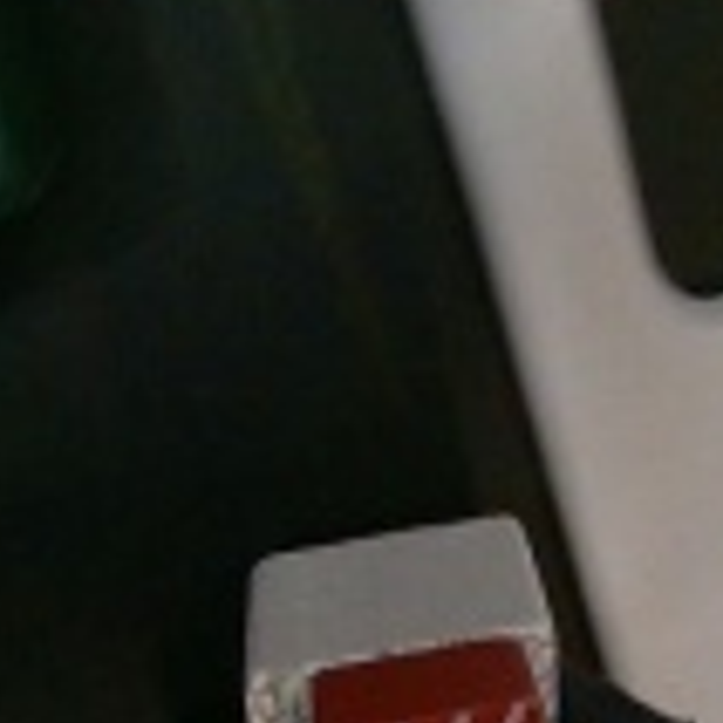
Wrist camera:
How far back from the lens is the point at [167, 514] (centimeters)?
14.8
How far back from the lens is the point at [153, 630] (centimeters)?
15.2
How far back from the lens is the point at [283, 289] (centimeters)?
14.3
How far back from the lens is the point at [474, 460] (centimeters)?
15.2
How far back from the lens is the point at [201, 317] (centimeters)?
14.2
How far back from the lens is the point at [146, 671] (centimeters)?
15.3
